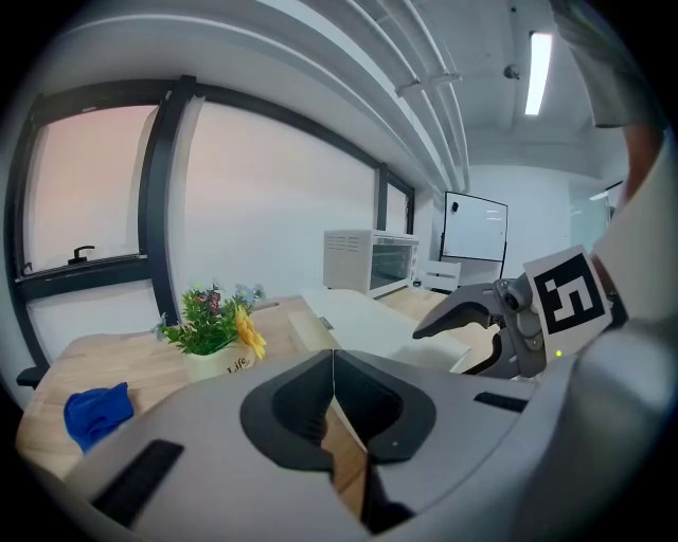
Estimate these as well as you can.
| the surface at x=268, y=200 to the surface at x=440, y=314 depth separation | 25 inches |
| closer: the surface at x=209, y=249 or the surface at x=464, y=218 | The surface at x=209, y=249 |
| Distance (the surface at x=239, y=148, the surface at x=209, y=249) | 22 inches |
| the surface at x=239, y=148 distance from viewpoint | 25 inches |
